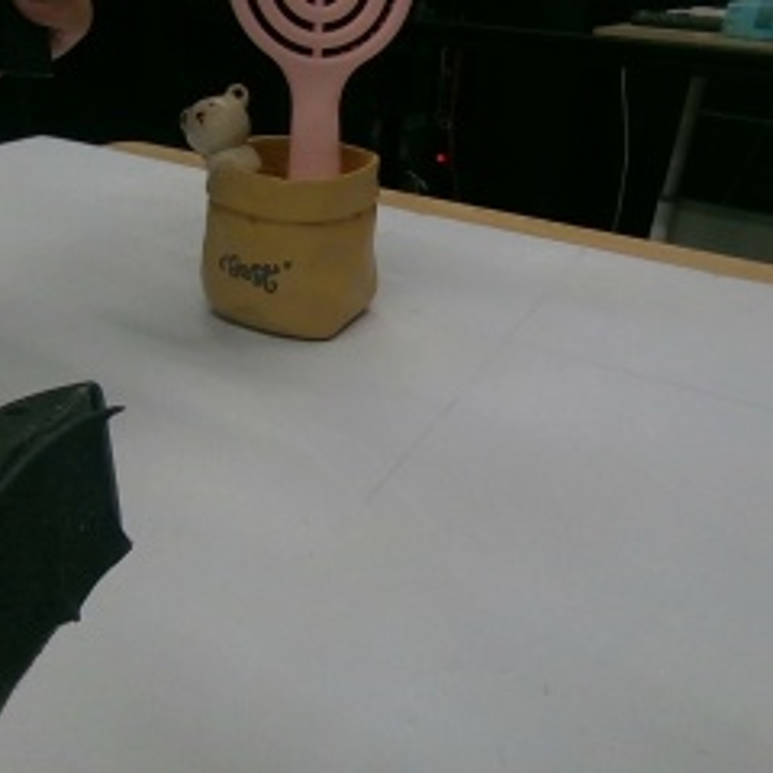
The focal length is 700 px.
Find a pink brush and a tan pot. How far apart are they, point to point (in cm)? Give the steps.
Pink brush: at (320, 37), depth: about 27.5 cm
Tan pot: at (288, 259), depth: about 30.5 cm
Difference in the image plane: about 8.4 cm
Depth difference = 30.5 - 27.5 = 3.0 cm
Straight-line distance = sqrt(difference in the image plane^2 + depth difference^2) = sqrt(8.4^2 + 3.0^2) = 8.9 cm
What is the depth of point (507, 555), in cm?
21.6
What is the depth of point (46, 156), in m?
0.577
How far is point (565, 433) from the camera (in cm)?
27.2
